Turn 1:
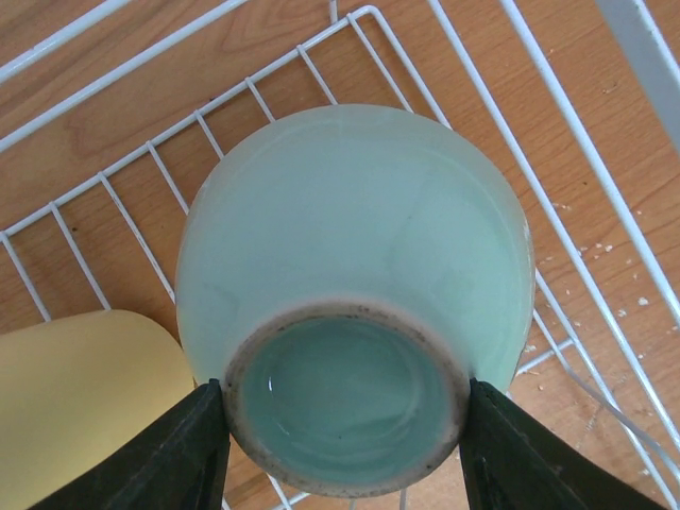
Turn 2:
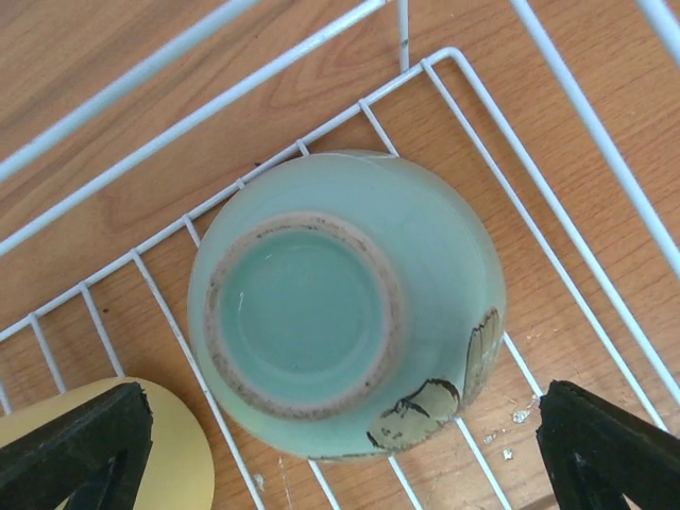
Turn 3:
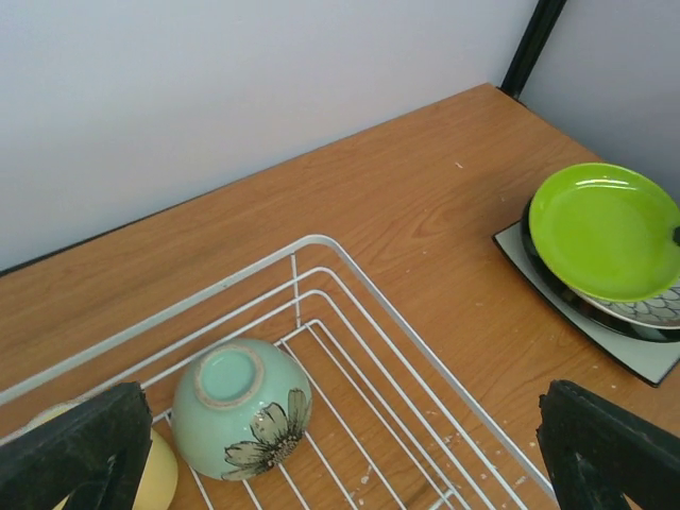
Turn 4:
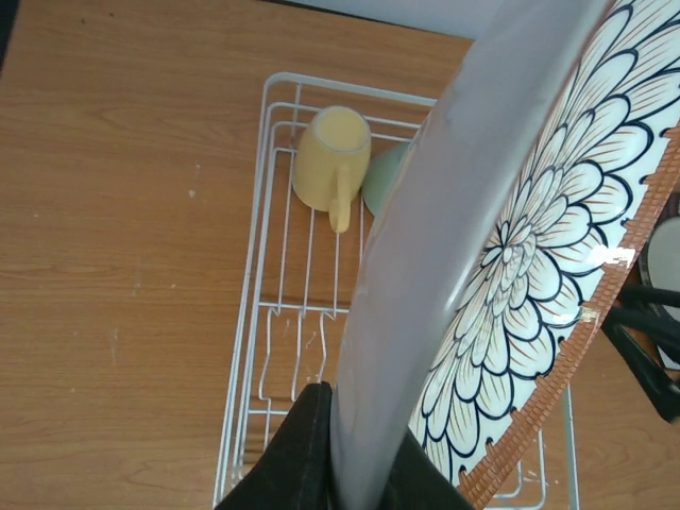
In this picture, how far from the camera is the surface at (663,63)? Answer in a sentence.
The camera sees the surface at (663,63) at a depth of 15 cm.

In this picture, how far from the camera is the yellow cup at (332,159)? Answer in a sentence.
Seen from the camera, the yellow cup at (332,159) lies at a depth of 40 cm.

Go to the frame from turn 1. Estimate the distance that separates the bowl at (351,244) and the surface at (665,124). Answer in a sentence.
Taking depth into account, the bowl at (351,244) and the surface at (665,124) are 21 cm apart.

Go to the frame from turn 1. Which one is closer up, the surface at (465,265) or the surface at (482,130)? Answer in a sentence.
In the depth comparison of the surface at (465,265) and the surface at (482,130), the closer one is the surface at (465,265).

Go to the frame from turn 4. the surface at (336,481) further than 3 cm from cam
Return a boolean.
True

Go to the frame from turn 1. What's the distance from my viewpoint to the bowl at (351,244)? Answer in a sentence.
The distance from the camera to the bowl at (351,244) is 9 cm.

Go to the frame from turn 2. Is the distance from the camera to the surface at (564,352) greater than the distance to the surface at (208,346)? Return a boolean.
True

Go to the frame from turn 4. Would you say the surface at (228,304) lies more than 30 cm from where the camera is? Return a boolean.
True

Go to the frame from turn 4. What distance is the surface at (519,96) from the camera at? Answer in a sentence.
From where the picture was taken, the surface at (519,96) is about 6 cm away.

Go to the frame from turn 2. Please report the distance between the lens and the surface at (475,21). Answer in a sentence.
The depth of the surface at (475,21) is 17 cm.

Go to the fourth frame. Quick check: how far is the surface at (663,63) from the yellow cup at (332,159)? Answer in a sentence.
The direct distance between the surface at (663,63) and the yellow cup at (332,159) works out to 28 cm.

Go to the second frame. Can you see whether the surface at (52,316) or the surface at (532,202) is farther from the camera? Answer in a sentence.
Ranking the surface at (52,316) and the surface at (532,202) by depth, the farther comes out as the surface at (52,316).

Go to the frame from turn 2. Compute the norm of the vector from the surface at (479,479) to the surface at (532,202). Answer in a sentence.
Between the surface at (479,479) and the surface at (532,202), the distance is 12 cm.

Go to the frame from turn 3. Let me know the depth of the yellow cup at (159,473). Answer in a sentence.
The yellow cup at (159,473) sits 29 cm from the camera.

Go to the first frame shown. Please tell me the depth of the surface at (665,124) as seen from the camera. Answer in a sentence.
Seen from the camera, the surface at (665,124) lies at a depth of 21 cm.

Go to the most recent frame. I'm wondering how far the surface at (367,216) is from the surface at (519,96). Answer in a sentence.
Measured in 3D, the distance from the surface at (519,96) to the surface at (367,216) is 45 cm.

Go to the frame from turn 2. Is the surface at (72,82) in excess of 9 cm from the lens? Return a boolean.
True

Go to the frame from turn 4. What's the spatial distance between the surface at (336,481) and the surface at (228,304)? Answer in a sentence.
The distance of the surface at (336,481) from the surface at (228,304) is about 40 cm.

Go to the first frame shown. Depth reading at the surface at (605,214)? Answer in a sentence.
The surface at (605,214) is at a depth of 21 cm.

